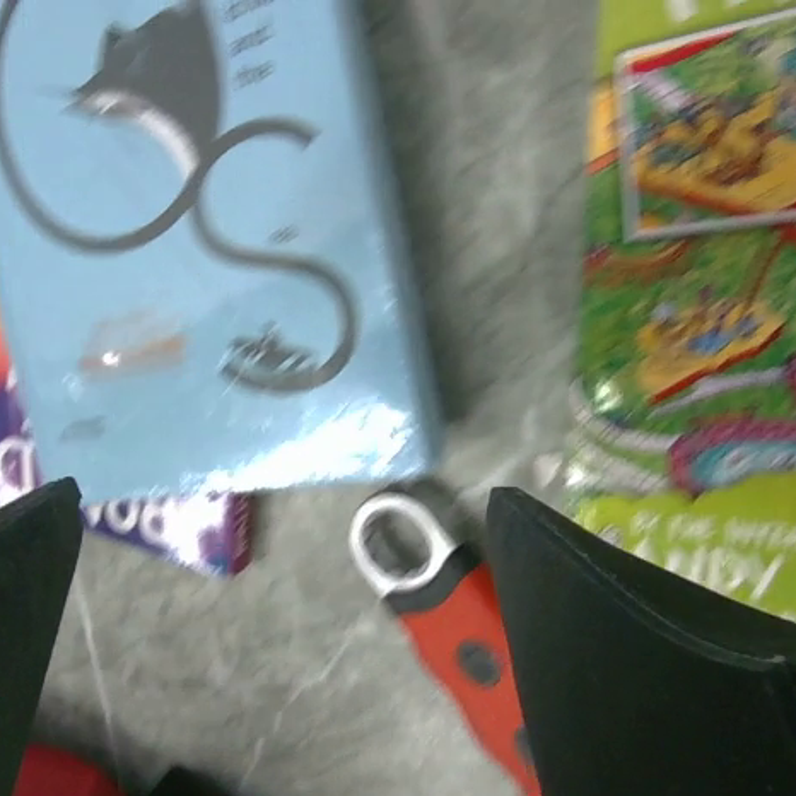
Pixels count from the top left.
The book near (x=166, y=128): still ahead of the fingertips after they advance 200mm in the direction they face? Reply YES or NO.
NO
Checking alignment with the book near (x=166, y=128): does the arm go left or right? Tell me briefly.
Left, no doubt.
